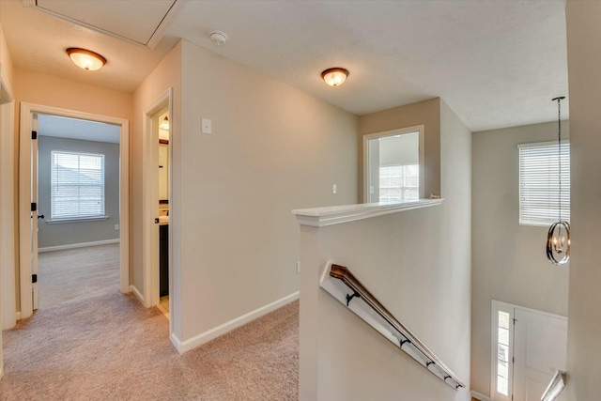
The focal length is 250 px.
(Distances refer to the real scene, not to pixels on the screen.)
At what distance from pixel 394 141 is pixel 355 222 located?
217 inches

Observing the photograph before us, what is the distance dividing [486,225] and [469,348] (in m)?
2.31

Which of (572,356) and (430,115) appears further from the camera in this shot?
(430,115)

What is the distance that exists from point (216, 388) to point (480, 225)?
16.4ft

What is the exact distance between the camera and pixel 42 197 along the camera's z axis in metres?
5.34

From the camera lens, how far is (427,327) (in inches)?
99.6

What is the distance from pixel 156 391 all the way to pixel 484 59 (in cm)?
362

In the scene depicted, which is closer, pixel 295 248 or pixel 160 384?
pixel 160 384

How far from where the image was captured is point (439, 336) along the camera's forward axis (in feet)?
9.44

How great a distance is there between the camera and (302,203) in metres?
3.01

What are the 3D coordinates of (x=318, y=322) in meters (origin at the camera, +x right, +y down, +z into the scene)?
(0.09, 0.58, 1.18)

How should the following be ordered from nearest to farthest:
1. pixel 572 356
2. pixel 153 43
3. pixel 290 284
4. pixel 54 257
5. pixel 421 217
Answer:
pixel 572 356 < pixel 153 43 < pixel 421 217 < pixel 290 284 < pixel 54 257

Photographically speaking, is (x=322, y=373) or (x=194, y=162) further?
(x=194, y=162)

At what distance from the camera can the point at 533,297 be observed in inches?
167

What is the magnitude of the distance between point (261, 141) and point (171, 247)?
1286 millimetres

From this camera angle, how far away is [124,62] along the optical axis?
7.61 feet

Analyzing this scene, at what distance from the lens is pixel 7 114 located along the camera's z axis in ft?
7.20

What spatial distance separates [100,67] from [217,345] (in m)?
2.70

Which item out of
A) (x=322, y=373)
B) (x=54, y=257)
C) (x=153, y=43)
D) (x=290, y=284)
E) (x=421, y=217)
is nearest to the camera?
(x=322, y=373)

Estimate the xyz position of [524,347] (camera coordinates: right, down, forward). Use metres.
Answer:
(3.97, 2.61, 4.43)

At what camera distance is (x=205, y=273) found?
6.91 ft

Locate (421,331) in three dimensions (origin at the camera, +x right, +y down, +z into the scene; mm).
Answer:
(1149, 1243, 2377)

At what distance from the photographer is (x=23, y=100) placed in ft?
7.93
